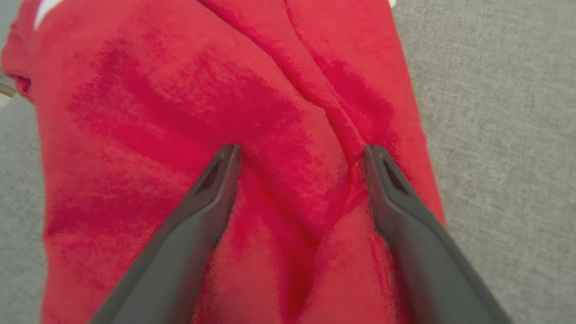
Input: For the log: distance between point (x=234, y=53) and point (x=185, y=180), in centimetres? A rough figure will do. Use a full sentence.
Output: The 3D distance between point (x=234, y=53) and point (x=185, y=180) comes to 4 centimetres.
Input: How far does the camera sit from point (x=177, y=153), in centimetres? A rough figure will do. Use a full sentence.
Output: The camera sees point (x=177, y=153) at a depth of 10 centimetres.
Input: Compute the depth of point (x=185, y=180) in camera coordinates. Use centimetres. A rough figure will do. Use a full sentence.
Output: Measured from the camera, point (x=185, y=180) is 9 centimetres away.
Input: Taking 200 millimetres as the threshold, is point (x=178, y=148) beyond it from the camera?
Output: No
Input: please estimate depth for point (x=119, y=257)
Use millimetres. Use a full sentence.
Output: Point (x=119, y=257) is at a depth of 90 millimetres.
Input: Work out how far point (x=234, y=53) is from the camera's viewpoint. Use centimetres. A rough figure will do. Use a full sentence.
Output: Along the camera's viewing axis, point (x=234, y=53) is 9 centimetres out.
